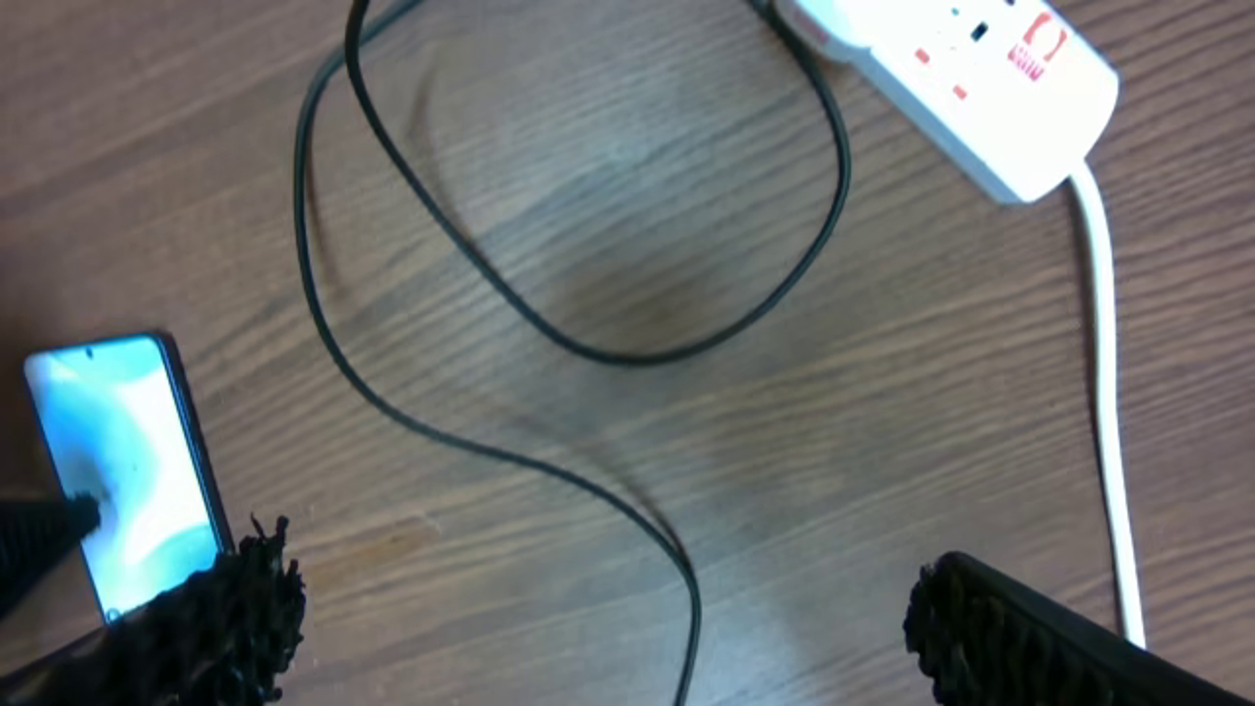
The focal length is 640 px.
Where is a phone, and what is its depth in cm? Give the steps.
Pixel: (110, 395)
Edge pixels: (64, 490), (203, 448)
Span in pixels = √((203 − 64)² + (490 − 448)²) = 145 px
Actual span ≈ 7.7 cm
Distance from the camera = focal length × actual span ÷ span in pixels = 640 × 7.7 ÷ 145 = 34.0 cm
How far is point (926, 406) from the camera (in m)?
0.32
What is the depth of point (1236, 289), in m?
0.30
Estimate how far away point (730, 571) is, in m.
0.33
